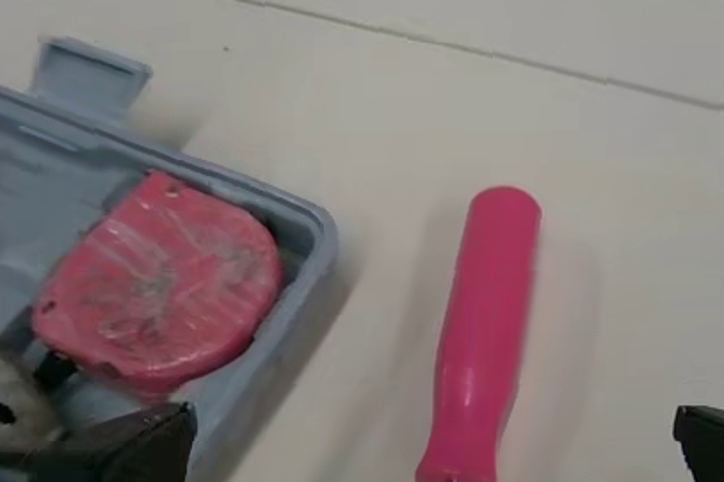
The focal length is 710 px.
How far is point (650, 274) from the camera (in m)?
0.191
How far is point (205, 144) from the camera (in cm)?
23.0
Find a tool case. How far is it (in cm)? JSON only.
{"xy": [20, 169], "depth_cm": 22.0}
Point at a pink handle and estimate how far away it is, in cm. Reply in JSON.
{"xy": [488, 312], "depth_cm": 17.1}
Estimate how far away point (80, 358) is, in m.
0.172
